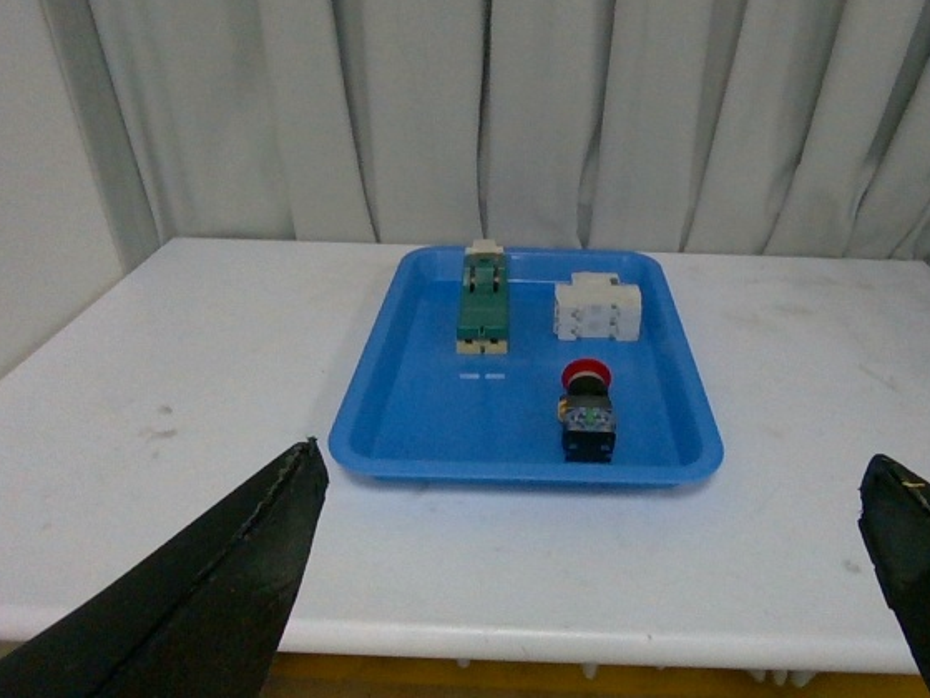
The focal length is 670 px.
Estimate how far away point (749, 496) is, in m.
0.444
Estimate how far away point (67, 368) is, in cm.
55.1
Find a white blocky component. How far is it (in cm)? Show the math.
Position in the image: (598, 306)
Endpoints: (555, 306), (640, 306)
Apparent size = 640 − 555 = 85 px
True size ≈ 7.4 cm
Distance = focal length × true size ÷ apparent size = 670 × 7.4 ÷ 85 = 58.3 cm
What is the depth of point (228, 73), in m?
0.638
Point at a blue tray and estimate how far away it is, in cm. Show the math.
Position in the image: (429, 411)
Endpoints: (359, 363), (696, 370)
Apparent size = √((696 − 359)² + (370 − 363)²) = 337 px
True size ≈ 26.0 cm
Distance = focal length × true size ÷ apparent size = 670 × 26.0 ÷ 337 = 51.7 cm
